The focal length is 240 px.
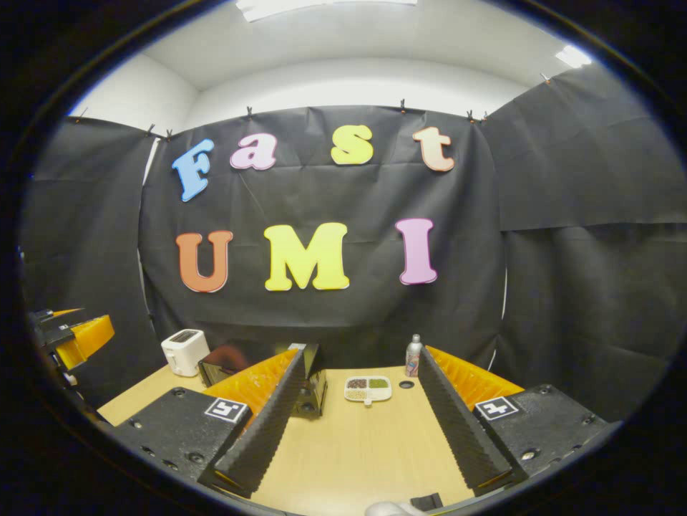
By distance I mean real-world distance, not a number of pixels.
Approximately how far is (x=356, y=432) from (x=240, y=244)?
0.854 metres

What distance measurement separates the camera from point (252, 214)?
2.899 ft

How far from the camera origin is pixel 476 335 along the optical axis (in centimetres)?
81.5

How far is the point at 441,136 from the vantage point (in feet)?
2.869

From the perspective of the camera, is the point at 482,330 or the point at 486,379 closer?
the point at 486,379

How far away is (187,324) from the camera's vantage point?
0.853 meters

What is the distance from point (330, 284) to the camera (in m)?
0.870

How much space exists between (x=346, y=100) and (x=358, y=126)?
0.820 ft

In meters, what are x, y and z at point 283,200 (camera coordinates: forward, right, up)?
(0.904, -0.254, 0.273)

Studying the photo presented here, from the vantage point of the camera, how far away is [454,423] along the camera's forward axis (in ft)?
0.215

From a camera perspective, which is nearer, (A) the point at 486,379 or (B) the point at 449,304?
(A) the point at 486,379

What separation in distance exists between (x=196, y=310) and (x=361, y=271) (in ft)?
2.520

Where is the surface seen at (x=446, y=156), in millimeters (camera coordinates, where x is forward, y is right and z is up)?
(875, 466, 534)

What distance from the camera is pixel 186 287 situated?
0.854 m

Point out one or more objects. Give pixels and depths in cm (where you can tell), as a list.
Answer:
- black cloth wall [585, 287]
- wooden table [363, 451]
- white toaster [184, 351]: 63.8 cm
- small dark round cap [406, 385]: 65.1 cm
- small metal bottle [412, 355]: 70.7 cm

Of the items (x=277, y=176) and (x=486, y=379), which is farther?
(x=277, y=176)

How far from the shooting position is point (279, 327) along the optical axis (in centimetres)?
85.8

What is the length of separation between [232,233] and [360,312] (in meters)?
0.631
